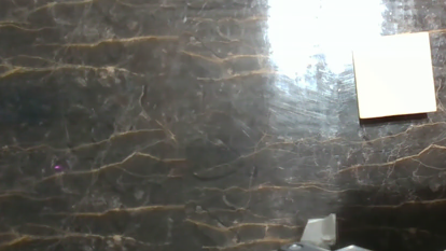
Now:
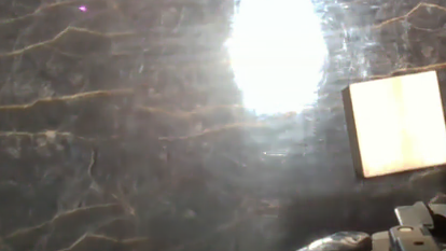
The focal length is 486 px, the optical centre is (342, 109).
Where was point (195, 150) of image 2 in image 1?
[225, 90]
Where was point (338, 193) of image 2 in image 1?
[343, 136]
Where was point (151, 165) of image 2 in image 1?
[189, 100]
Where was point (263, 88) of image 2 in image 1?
[284, 42]
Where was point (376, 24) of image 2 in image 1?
out of view
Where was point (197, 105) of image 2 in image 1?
[229, 53]
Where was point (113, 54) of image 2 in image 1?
[163, 6]
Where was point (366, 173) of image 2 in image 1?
[361, 117]
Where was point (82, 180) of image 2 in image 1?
[134, 108]
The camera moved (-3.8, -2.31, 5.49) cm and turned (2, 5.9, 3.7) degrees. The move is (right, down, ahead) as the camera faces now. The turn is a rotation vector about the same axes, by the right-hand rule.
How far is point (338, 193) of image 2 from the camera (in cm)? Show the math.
Same point in image 1: (343, 136)
Lens distortion: small
Corrected for the turn = (343, 136) rotated by (-2, -5.9, -3.7) degrees = (295, 155)
Disparity in x = 295 − 338 = -43 px
Pixels from centre = 295 − 342 = -47 px
Depth = (focal length × move right − pixels from centre × move ahead) / disparity = (486 × (-3.8) − (-47) × 5.49) / (-43) = (-1846.8 − (-258.03)) / (-43) = -1588.77 / (-43) = 36.9 cm
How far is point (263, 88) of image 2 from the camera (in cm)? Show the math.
Same point in image 1: (284, 42)
Lens distortion: small
Corrected for the turn = (284, 42) rotated by (-2, -5.9, -3.7) degrees = (229, 64)
Disparity in x = 229 − 263 = -34 px
Pixels from centre = 229 − 342 = -113 px
Depth = (focal length × move right − pixels from centre × move ahead) / disparity = (486 × (-3.8) − (-113) × 5.49) / (-34) = (-1846.8 − (-620.37)) / (-34) = -1226.43 / (-34) = 36.1 cm
